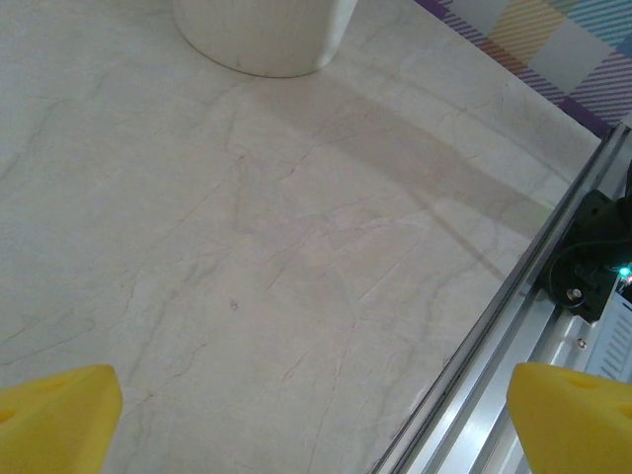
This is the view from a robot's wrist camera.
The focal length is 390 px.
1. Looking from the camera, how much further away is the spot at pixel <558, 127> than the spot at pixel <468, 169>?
9.8cm
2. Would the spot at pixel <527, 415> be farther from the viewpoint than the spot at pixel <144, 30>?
no
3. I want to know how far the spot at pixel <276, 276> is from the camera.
34.1cm
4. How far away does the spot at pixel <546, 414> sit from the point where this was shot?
8.0cm
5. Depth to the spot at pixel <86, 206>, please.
33.1cm
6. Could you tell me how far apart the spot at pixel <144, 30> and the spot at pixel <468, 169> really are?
42.6cm
